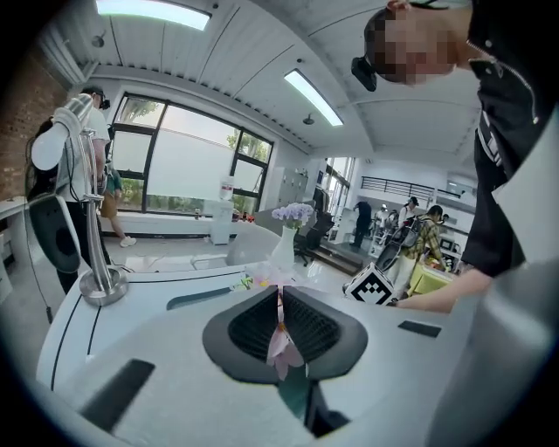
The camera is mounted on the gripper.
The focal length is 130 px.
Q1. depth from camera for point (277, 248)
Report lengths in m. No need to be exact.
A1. Its depth is about 0.5 m.

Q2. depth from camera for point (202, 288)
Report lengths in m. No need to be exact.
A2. Its depth is about 0.3 m.

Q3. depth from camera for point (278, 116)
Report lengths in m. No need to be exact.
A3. Its depth is about 2.4 m.

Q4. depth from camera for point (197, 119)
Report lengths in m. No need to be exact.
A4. Its depth is about 2.0 m.

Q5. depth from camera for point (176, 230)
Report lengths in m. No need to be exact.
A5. Its depth is about 2.1 m.

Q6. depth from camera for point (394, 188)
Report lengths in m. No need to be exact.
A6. Its depth is about 5.2 m.

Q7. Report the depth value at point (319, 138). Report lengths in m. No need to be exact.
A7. It's 3.0 m away.

